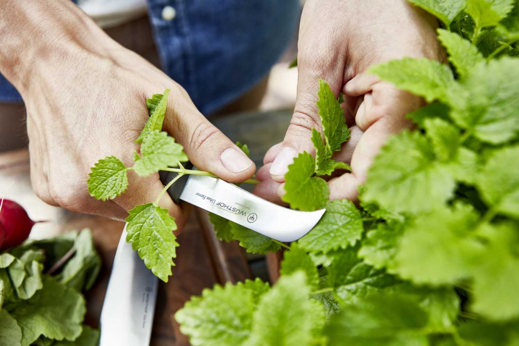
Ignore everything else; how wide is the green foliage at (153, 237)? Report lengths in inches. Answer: Approx. 0.9 inches
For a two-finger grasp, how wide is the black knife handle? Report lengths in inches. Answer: Approx. 0.8 inches
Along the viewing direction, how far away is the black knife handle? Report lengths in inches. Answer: Approx. 11.7 inches
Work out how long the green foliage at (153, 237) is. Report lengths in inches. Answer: Approx. 1.5 inches
